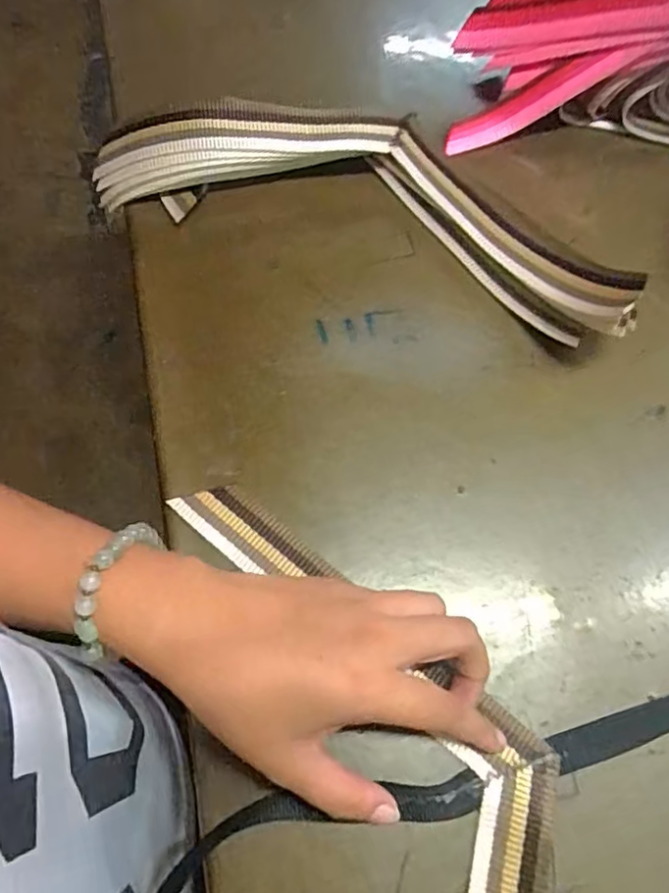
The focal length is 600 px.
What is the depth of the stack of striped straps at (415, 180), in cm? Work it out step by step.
Opposite edges: (119, 131), (645, 284)
Real span: about 34.2 cm
Span in pixels = sqrt((645 - 119)^2 + (284 - 131)^2) = 548 px
Depth = focal length * real span / span in pixels = 600 * 34.2 / 548 = 37.4 cm
